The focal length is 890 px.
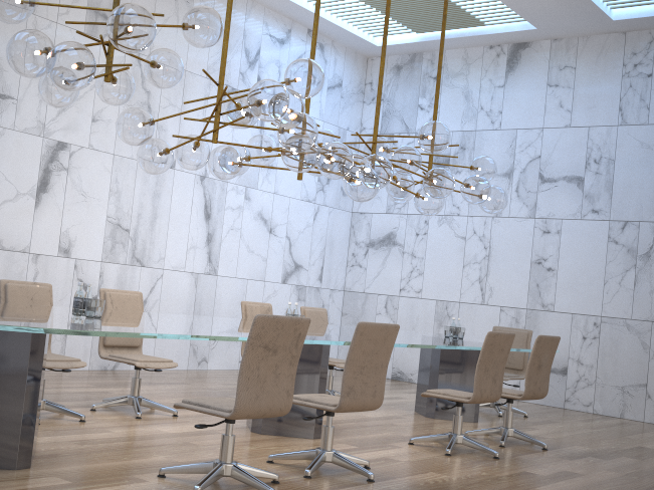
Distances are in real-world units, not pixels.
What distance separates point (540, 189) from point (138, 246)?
5.59 meters

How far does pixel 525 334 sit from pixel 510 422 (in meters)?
2.69

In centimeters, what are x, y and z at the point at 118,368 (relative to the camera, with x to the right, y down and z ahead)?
(-246, 145, 1035)

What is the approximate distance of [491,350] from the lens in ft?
23.4

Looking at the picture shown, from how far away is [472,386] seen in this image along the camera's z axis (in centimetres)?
933

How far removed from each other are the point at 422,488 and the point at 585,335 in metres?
6.89

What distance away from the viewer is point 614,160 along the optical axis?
11954 mm

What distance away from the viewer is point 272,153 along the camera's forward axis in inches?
303

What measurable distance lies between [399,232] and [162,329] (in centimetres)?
890

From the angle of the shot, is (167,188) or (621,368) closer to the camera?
(167,188)

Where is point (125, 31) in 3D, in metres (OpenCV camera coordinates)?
(-1.12, -1.19, 4.88)

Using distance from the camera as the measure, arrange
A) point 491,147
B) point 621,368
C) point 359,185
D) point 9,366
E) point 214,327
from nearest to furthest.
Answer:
point 9,366 < point 214,327 < point 359,185 < point 621,368 < point 491,147

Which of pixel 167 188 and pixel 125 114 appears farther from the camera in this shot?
pixel 167 188

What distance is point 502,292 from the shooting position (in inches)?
497

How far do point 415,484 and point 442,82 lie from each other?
883 centimetres

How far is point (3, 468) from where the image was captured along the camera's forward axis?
15.5 ft

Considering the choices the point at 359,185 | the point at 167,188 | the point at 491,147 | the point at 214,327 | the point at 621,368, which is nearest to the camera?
the point at 214,327

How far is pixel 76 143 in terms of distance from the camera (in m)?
9.69

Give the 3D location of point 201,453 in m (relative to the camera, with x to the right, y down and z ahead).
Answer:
(-0.84, 1.39, 5.88)

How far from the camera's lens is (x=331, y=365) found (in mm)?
9585

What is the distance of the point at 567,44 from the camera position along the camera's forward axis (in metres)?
12.5

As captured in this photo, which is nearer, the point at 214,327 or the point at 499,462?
the point at 214,327

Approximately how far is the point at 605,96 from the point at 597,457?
19.1 feet
